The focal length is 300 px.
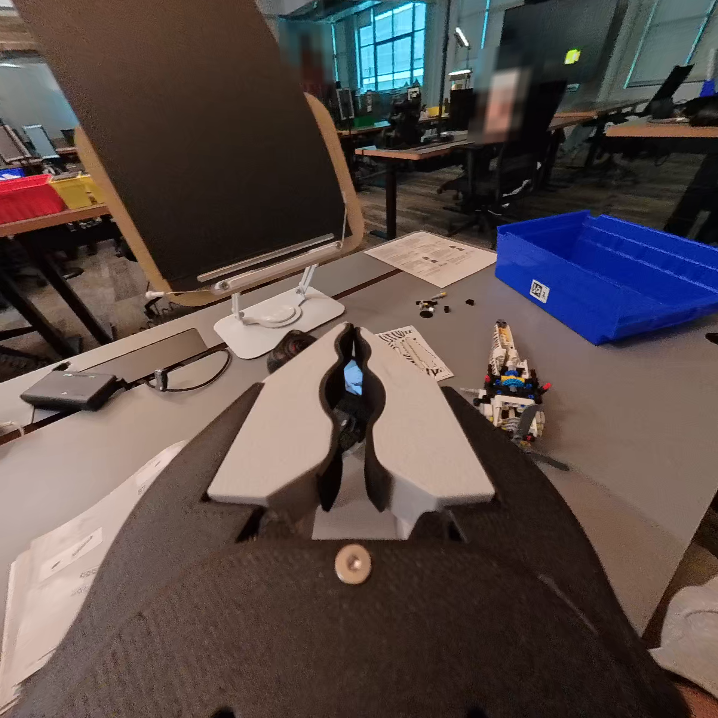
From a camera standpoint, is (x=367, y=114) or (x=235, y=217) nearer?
(x=235, y=217)

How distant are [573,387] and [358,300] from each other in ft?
1.31

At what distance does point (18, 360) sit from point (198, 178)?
2.21 m

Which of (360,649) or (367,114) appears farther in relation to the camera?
(367,114)

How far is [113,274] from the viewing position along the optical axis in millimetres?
2721

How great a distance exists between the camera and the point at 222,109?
0.40 m

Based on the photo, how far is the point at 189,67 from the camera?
0.39 meters

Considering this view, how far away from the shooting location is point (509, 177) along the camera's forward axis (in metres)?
2.17

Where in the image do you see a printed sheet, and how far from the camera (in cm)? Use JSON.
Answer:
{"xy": [431, 254], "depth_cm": 77.0}

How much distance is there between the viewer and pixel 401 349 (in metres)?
0.50

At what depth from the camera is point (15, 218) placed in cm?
116.4

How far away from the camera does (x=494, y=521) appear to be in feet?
0.20

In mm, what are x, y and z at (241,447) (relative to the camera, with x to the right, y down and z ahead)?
(-29, 22, 75)

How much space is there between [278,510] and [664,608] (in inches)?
14.88

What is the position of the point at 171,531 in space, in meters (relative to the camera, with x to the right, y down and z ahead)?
(-0.036, 0.033, 0.058)

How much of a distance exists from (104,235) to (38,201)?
0.726 feet

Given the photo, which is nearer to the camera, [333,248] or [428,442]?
[428,442]

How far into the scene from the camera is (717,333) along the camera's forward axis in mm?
459

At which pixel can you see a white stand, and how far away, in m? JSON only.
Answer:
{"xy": [278, 316], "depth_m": 0.581}

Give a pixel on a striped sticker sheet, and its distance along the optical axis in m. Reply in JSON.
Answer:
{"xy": [416, 349], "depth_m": 0.493}

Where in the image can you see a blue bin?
(606,272)
